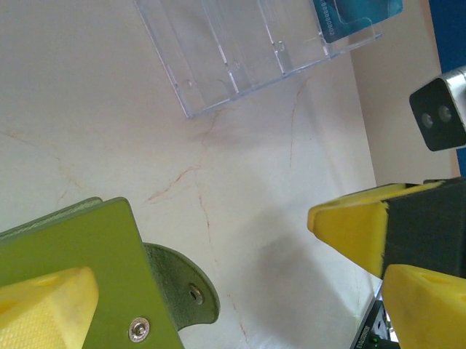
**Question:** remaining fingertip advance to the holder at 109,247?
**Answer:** 15 mm

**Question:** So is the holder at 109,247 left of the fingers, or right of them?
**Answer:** left

